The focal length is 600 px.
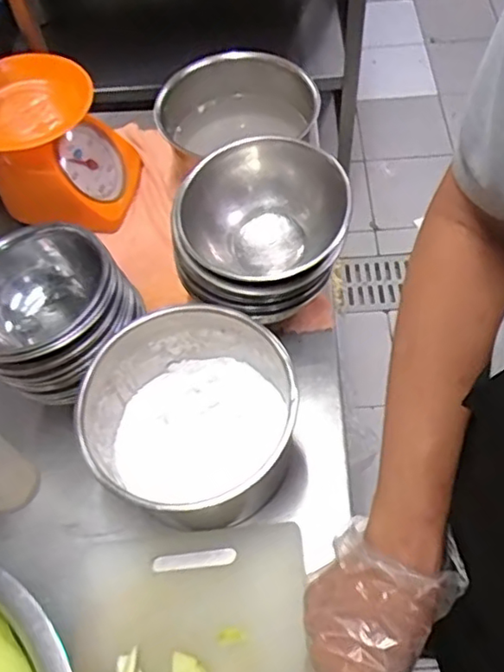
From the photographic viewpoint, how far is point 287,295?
0.604 meters

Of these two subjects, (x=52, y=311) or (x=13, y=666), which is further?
(x=52, y=311)

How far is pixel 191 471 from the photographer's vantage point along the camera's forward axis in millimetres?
621

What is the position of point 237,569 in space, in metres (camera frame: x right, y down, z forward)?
(-0.013, 0.219, 0.565)

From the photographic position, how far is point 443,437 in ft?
1.365

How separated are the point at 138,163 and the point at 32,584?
581 millimetres

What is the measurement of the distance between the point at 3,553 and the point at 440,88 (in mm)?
2549

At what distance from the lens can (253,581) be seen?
554mm

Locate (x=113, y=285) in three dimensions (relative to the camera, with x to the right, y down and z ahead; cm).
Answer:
(-13.3, -4.8, 59.3)

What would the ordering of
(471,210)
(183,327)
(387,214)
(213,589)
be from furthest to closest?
(387,214)
(183,327)
(213,589)
(471,210)

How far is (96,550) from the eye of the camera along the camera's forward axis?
0.601m

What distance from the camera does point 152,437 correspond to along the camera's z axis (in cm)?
63.8

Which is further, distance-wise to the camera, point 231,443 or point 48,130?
point 48,130

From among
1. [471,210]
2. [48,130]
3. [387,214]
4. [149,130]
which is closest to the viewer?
[471,210]

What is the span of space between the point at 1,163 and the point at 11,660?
584 millimetres

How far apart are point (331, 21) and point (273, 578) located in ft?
5.378

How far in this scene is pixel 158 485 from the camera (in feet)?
2.002

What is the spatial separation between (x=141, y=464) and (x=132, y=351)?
0.115 m

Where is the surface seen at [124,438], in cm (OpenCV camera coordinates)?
(-13.1, 10.7, 63.1)

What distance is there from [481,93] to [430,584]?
31.1cm

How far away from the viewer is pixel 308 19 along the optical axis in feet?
5.639

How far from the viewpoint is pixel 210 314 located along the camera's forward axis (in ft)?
1.952

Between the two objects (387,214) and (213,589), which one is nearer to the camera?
(213,589)
